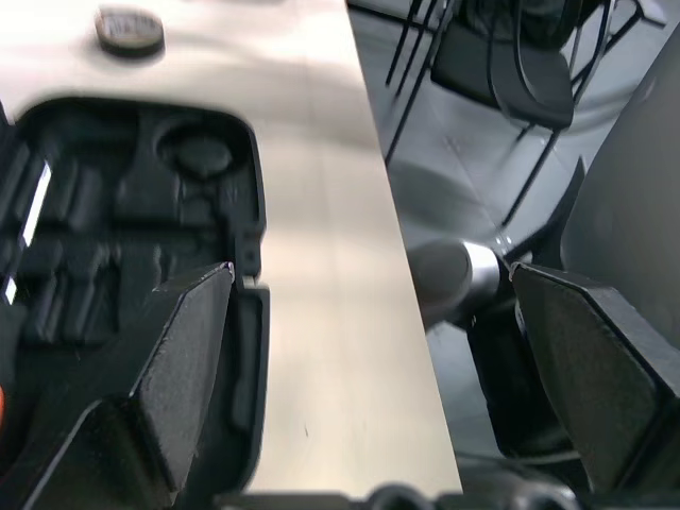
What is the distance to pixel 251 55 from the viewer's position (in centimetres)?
34.6

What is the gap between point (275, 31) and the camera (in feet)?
1.230

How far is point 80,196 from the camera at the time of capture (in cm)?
22.2

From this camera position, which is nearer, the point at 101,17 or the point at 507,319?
the point at 101,17

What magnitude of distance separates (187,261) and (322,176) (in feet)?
0.377

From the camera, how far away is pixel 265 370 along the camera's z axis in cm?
18.8

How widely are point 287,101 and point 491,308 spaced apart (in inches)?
10.79

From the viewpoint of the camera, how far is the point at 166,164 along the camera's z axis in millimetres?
248

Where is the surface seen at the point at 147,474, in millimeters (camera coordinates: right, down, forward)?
(-30, 34, 65)

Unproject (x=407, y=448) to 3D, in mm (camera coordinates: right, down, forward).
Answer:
(33, 95, 206)

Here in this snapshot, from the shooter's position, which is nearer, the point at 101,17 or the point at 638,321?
the point at 638,321

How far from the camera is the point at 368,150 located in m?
0.321

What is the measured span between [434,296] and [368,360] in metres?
0.225

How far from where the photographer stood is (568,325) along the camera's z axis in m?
0.080

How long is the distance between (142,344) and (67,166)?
0.219 meters

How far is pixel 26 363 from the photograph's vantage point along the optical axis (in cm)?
17.8

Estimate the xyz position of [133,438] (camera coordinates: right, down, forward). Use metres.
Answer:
(-0.030, 0.027, 0.061)

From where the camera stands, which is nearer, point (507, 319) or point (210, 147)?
point (210, 147)

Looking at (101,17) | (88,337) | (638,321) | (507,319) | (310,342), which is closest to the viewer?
(638,321)

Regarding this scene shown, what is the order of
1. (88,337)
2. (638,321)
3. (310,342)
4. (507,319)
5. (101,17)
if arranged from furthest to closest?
(507,319)
(101,17)
(310,342)
(88,337)
(638,321)

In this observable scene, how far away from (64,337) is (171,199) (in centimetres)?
9.1

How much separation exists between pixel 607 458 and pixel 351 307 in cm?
17.7

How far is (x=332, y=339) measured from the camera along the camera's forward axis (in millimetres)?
229
